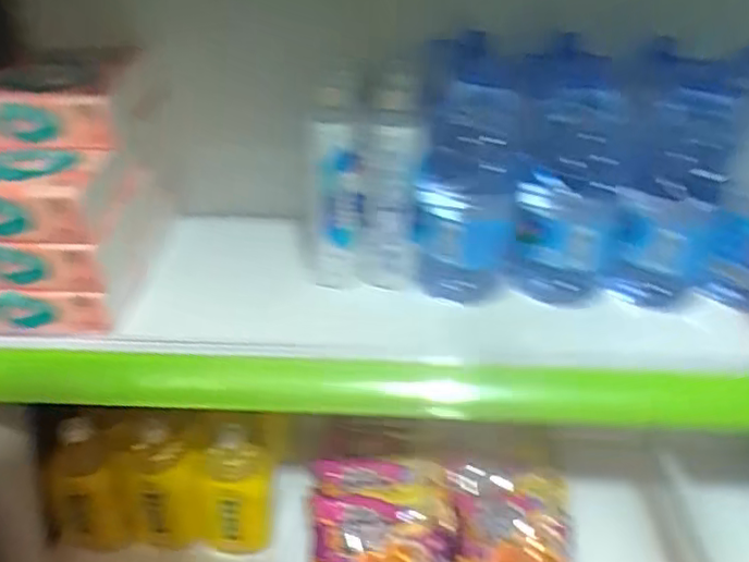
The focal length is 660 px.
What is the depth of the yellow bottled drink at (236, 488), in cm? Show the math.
Opposite edges: (234, 422), (234, 555)
True size ≈ 17.4 cm
Apparent size = 555 - 422 = 133 px
Distance from the camera = focal length · true size / apparent size = 660 · 17.4 / 133 = 86.3 cm
